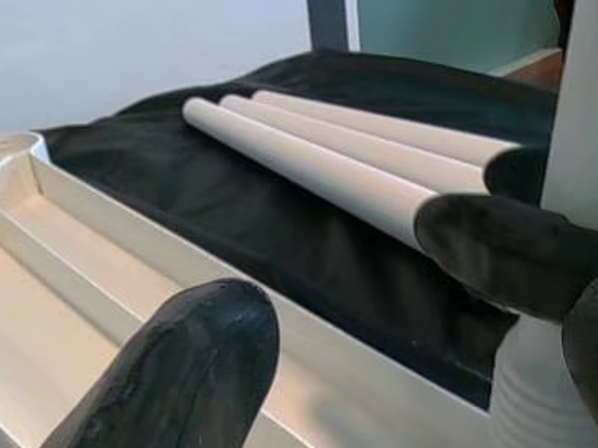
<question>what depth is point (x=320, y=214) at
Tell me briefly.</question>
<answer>I'd estimate 0.411 metres.</answer>
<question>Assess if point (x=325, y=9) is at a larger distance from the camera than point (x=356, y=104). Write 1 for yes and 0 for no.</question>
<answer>1</answer>
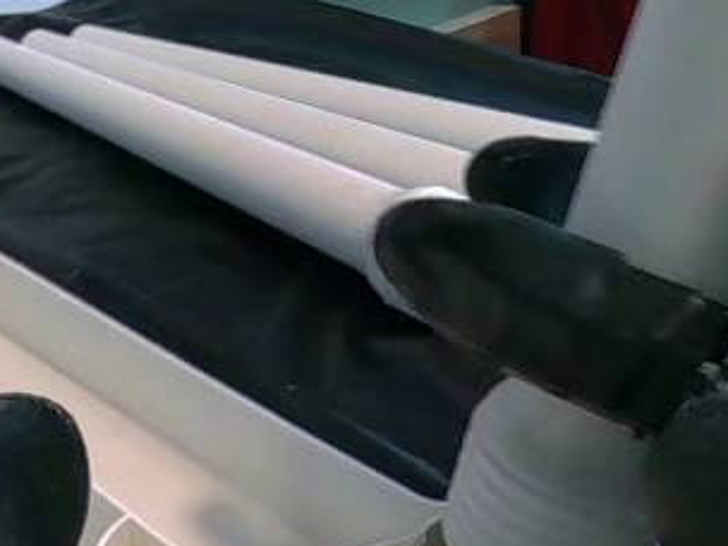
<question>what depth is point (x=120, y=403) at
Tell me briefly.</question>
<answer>I'd estimate 0.278 metres.</answer>
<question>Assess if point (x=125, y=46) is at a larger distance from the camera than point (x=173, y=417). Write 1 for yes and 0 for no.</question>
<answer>1</answer>
